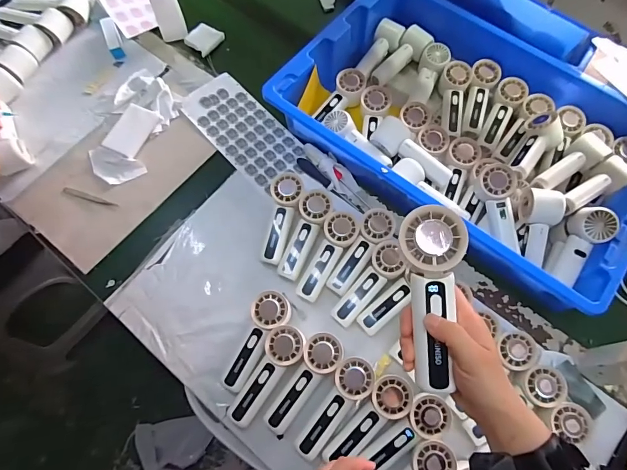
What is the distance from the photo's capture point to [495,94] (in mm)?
813

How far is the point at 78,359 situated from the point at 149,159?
3.061ft

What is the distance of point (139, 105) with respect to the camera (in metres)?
0.826

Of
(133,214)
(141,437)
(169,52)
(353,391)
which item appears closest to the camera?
(353,391)

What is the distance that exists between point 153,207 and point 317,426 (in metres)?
0.488

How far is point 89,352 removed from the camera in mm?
1382

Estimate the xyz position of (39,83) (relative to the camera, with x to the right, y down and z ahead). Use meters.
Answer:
(-0.587, -0.325, 0.896)

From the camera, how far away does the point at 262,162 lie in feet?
2.578

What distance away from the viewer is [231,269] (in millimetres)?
696

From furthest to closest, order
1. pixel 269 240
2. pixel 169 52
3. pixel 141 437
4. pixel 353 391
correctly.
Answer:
pixel 141 437, pixel 169 52, pixel 269 240, pixel 353 391

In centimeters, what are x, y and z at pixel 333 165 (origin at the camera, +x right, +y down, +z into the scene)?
(3.9, -13.1, 75.8)

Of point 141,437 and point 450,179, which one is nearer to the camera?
point 450,179

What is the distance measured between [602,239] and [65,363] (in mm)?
1523

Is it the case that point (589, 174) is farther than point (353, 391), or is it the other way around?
point (589, 174)

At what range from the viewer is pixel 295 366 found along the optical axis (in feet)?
2.022

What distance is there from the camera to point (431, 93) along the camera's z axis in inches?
33.35

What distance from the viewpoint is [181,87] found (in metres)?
0.864

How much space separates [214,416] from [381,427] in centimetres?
25.4

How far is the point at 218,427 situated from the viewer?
63.7cm

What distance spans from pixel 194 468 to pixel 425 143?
1186 mm

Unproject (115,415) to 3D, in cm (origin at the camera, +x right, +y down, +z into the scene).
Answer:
(-63.4, 58.1, 133.4)

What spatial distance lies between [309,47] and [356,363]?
22.96 inches
